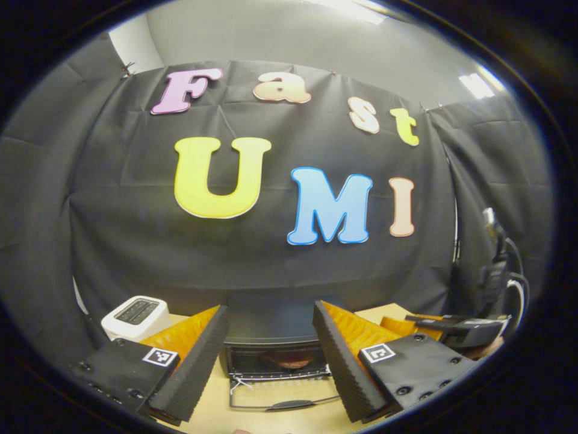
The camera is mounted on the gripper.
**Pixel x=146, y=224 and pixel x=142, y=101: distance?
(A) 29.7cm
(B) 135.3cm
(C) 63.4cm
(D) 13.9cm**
(C)

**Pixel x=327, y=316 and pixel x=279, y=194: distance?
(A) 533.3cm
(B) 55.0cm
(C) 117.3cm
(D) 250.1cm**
(B)

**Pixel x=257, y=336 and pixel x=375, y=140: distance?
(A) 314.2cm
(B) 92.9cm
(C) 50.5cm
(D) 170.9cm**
(B)

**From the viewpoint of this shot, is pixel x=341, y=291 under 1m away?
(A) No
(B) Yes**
(B)

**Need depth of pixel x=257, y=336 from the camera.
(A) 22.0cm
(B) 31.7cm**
(B)

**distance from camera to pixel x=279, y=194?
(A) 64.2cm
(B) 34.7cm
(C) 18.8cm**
(A)

